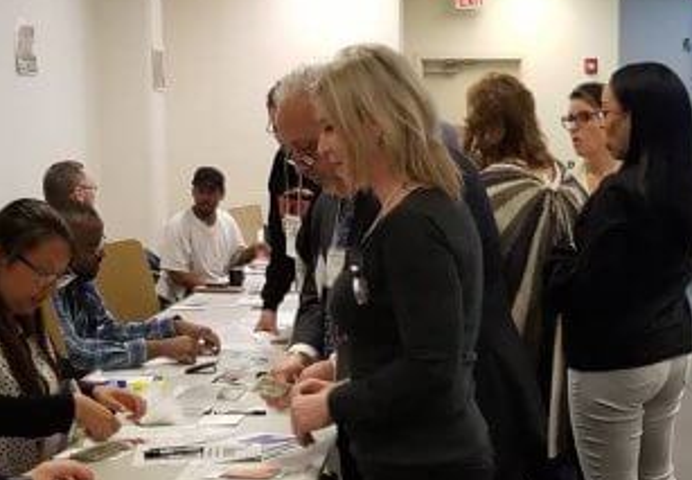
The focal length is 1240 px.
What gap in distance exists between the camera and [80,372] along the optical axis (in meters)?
3.67

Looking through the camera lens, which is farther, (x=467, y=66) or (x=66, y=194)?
(x=467, y=66)

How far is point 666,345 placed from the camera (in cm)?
310

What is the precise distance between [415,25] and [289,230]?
22.1 feet

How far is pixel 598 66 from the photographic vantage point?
35.1 feet

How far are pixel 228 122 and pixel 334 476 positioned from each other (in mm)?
5634

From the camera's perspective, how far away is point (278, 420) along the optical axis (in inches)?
122

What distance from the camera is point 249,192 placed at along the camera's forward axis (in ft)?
30.5

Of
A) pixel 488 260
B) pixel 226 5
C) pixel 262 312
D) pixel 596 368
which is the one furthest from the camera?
pixel 226 5

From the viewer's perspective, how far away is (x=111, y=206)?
8.04 meters

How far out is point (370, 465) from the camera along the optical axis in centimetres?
201

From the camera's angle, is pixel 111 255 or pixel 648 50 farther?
pixel 648 50

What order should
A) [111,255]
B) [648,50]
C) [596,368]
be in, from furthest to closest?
[648,50], [111,255], [596,368]

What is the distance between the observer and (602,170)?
13.4ft

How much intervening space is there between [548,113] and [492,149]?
297 inches

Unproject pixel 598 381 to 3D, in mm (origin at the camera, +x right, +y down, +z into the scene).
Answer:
(640, 360, 3116)

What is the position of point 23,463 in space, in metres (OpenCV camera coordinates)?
(-0.73, 0.51, 2.87)

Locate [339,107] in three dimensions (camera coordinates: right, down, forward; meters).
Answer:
(-0.01, -0.22, 2.02)

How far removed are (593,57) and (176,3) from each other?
12.2 feet

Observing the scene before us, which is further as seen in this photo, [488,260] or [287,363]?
[287,363]

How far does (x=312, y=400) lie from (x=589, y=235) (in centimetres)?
124

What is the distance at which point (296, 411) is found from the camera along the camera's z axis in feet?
6.97

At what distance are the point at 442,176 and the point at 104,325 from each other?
233 centimetres
